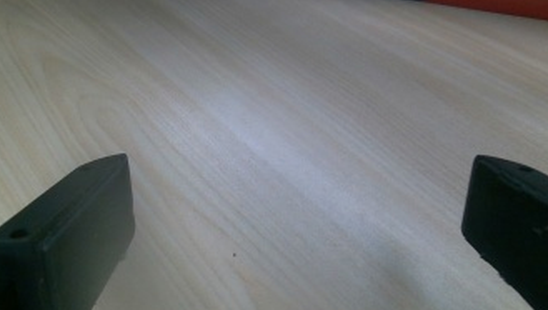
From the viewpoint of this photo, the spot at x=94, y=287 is 7cm away.
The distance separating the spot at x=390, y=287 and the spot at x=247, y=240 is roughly 5cm.
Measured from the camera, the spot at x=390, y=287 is 13cm away.
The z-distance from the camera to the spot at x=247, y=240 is 14cm.
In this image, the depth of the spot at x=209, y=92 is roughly 17cm.
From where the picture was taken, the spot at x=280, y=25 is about 18cm away.
